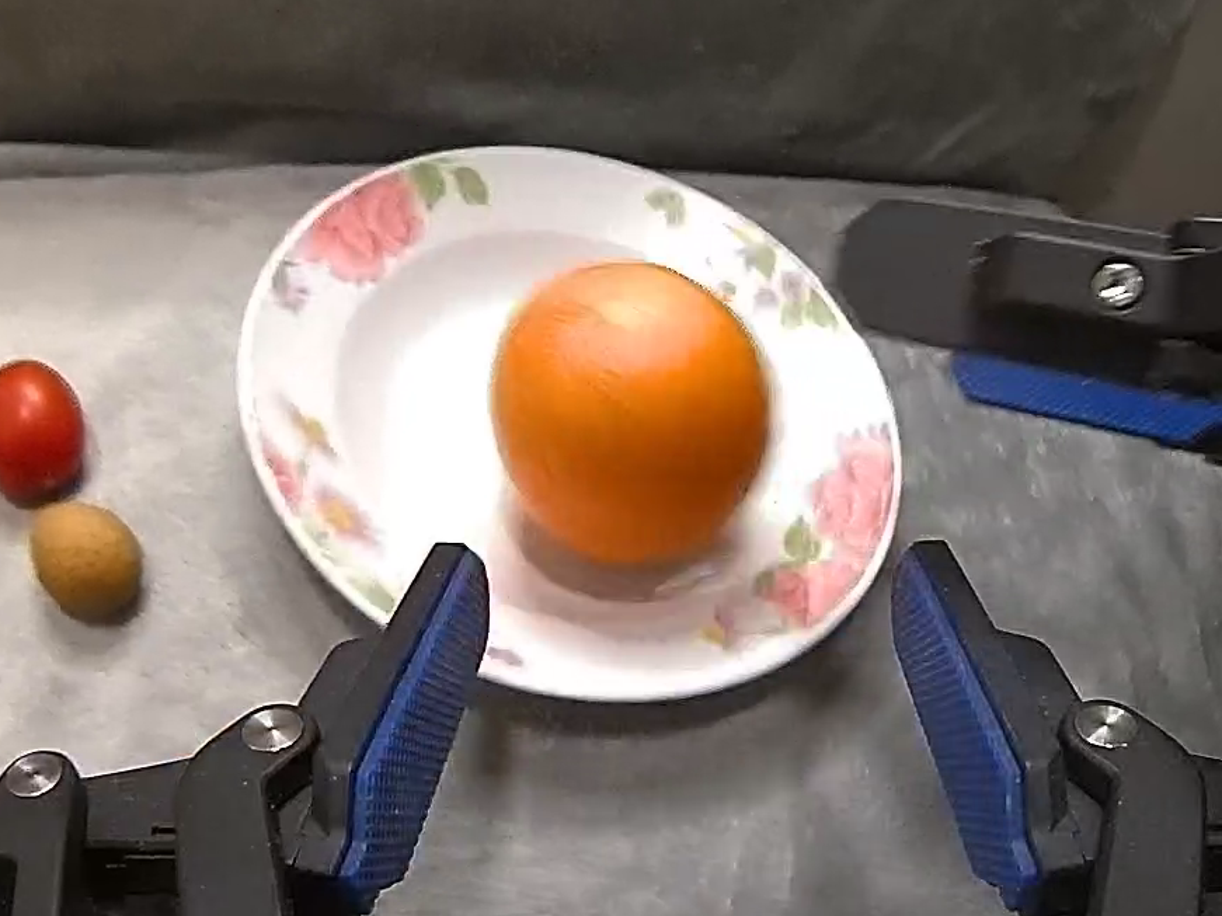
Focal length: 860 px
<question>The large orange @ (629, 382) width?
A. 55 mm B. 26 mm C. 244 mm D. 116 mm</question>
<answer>A</answer>
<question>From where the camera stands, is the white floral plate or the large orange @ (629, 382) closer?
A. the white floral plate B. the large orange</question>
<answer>B</answer>
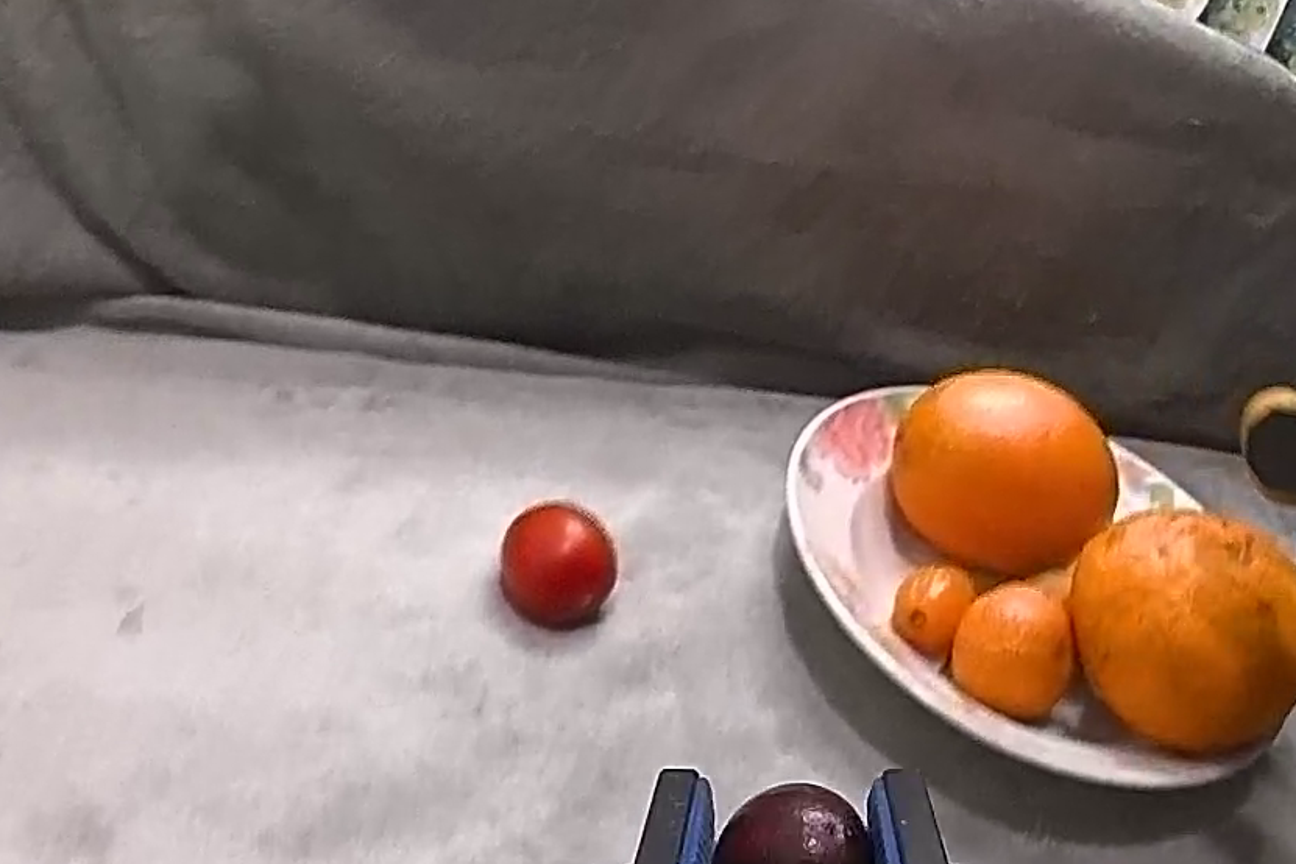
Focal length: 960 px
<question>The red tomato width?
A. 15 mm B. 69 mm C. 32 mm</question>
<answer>C</answer>
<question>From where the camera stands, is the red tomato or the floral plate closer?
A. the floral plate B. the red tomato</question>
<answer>B</answer>
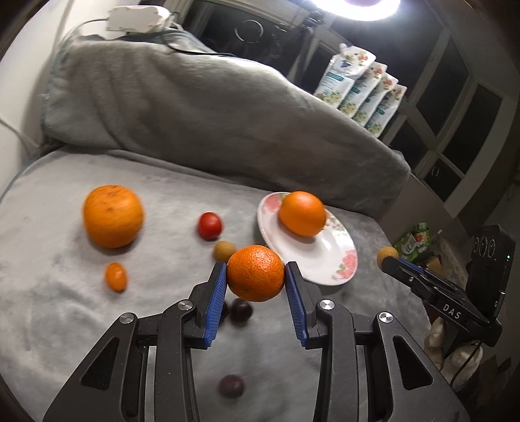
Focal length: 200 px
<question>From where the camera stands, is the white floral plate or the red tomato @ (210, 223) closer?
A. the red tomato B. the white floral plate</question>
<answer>A</answer>
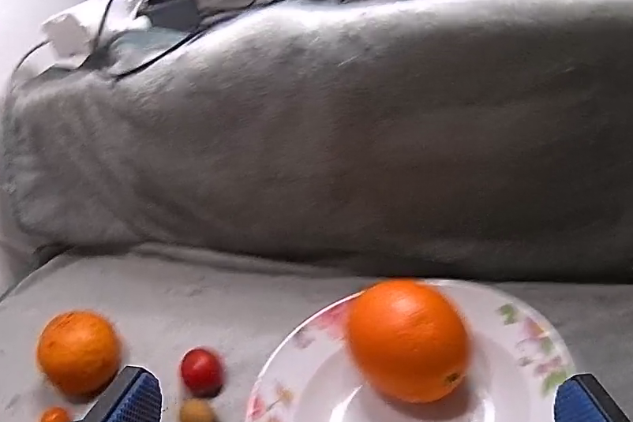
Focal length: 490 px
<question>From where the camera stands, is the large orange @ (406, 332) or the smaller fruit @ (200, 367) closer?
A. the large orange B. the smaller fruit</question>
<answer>A</answer>
